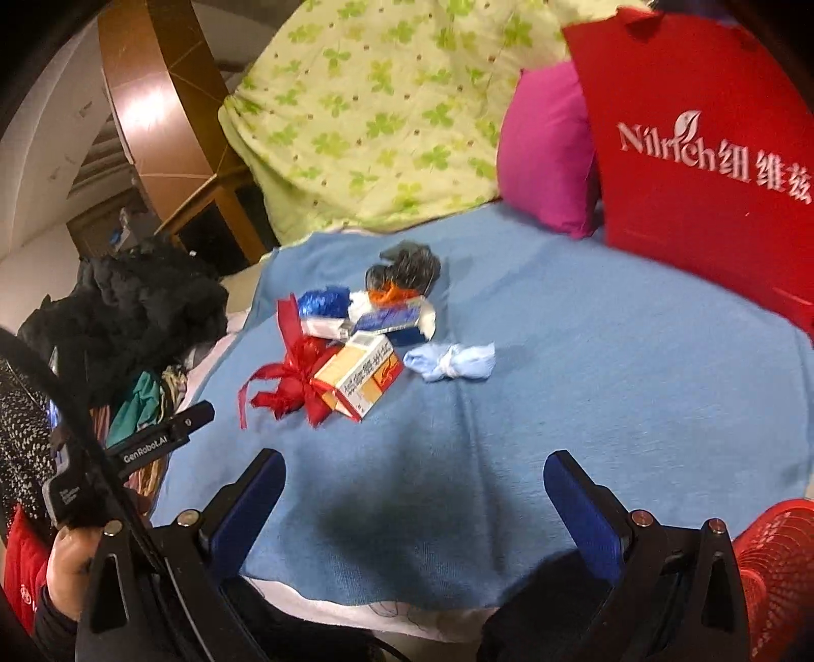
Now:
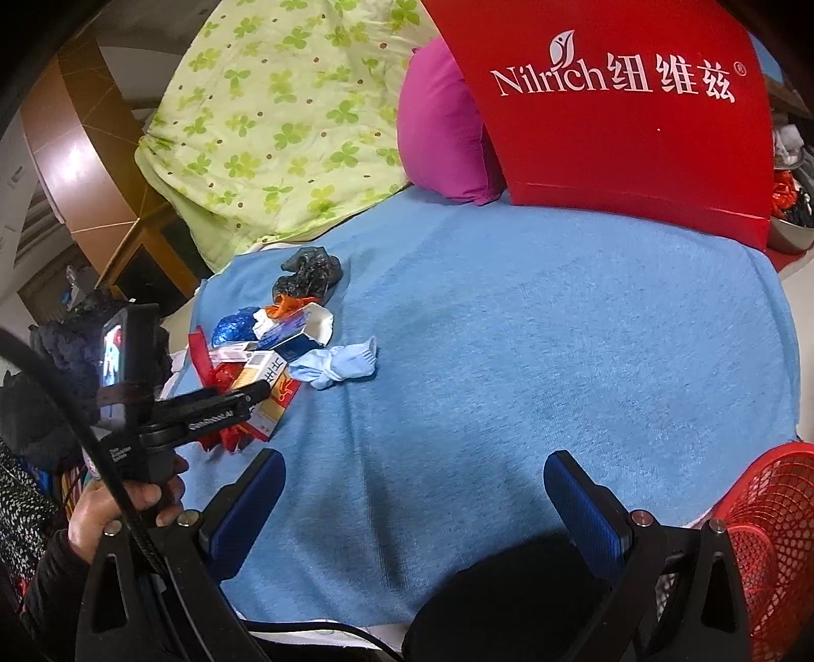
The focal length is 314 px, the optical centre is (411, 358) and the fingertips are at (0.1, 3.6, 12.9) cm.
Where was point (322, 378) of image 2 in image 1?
[437, 371]
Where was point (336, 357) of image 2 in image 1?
[458, 355]
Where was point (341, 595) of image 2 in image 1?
[438, 575]
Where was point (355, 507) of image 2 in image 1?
[466, 496]
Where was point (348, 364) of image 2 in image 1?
[470, 364]
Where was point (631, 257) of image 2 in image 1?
[707, 317]
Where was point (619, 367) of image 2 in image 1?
[692, 408]
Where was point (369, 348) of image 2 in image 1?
[492, 353]
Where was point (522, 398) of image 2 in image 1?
[618, 420]
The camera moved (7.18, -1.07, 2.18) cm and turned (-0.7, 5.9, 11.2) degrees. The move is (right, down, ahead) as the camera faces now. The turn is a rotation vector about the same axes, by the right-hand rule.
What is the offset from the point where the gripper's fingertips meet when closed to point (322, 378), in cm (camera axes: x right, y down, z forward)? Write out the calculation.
In image 1: (437, 371)
Lens distortion: small
With the camera's turn undone = (437, 371) rotated by (0.7, -5.9, -11.2) degrees = (406, 365)
Parallax in x = 406 - 322 = 84 px
Pixels from centre = 406 - 411 = -5 px
Depth = (focal length * move right - pixels from centre * move ahead) / parallax = (314 * 7.18 - (-5) * 2.18) / 84 = (2254.52 - (-10.9)) / 84 = 2265.42 / 84 = 27.0 cm
Right of the camera ~ -7.9 cm
Down from the camera ~ 1.7 cm
From the fingertips = (right, down, depth) - fingertips = (-7.9, 1.7, 27.0) - (0.1, 3.6, 12.9) = (-8.0, -1.9, 14.1) cm
Between the fingers? no
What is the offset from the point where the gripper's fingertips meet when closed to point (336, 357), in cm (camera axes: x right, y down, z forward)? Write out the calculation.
In image 1: (458, 355)
Lens distortion: small
With the camera's turn undone = (458, 355) rotated by (0.7, -5.9, -11.2) degrees = (424, 345)
Parallax in x = 424 - 336 = 88 px
Pixels from centre = 424 - 411 = 13 px
Depth = (focal length * move right - pixels from centre * move ahead) / parallax = (314 * 7.18 - 13 * 2.18) / 88 = (2254.52 - 28.34) / 88 = 2226.18 / 88 = 25.3 cm
Right of the camera ~ -6.2 cm
Down from the camera ~ -0.1 cm
From the fingertips = (right, down, depth) - fingertips = (-6.2, -0.1, 25.3) - (0.1, 3.6, 12.9) = (-6.3, -3.7, 12.4) cm
Between the fingers? no
